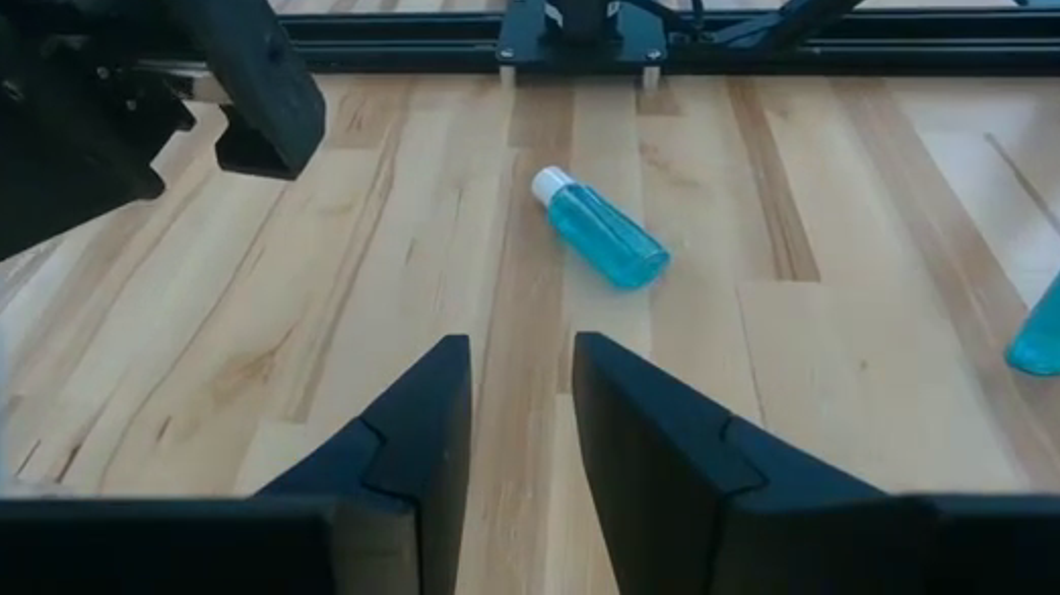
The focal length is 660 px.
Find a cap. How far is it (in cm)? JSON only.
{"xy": [551, 179], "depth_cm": 38.0}
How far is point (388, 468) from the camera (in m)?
0.063
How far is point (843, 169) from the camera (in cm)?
40.0
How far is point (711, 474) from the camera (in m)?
0.062
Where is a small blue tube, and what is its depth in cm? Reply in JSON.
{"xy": [628, 256], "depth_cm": 33.5}
